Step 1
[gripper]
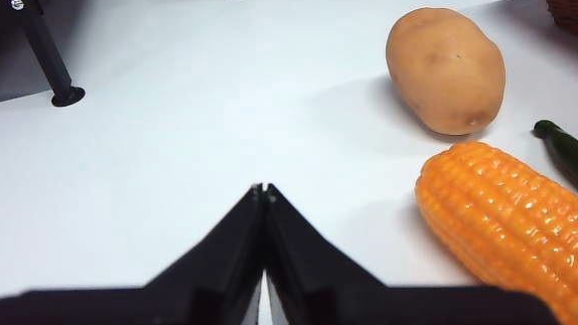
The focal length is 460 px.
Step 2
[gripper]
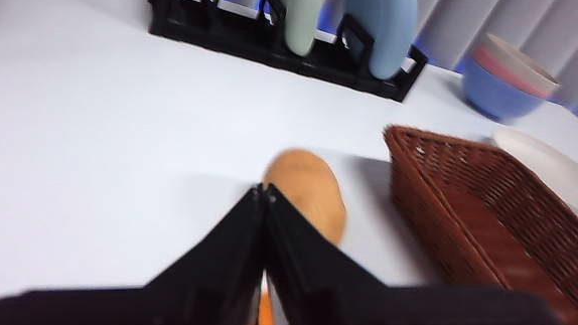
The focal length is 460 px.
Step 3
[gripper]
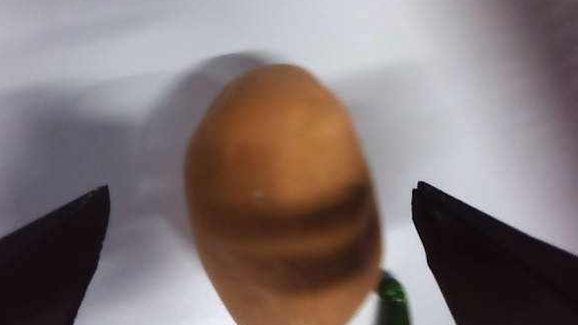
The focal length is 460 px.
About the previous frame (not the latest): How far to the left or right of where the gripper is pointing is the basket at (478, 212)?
9.0 in right.

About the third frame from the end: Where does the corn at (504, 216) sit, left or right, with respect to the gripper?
Right.

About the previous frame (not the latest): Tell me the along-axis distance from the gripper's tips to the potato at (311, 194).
6.1 in.

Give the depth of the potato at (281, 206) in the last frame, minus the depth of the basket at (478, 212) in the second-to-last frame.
-14.1 in.

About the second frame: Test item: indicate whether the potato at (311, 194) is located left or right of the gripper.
Right.

